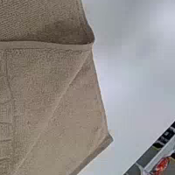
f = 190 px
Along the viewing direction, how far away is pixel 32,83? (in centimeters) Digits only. 23.1
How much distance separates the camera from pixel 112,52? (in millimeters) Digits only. 327
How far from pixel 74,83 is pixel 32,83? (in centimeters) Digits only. 7.3
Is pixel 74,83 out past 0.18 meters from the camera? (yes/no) yes
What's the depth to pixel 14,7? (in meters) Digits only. 0.188
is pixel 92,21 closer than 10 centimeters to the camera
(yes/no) no
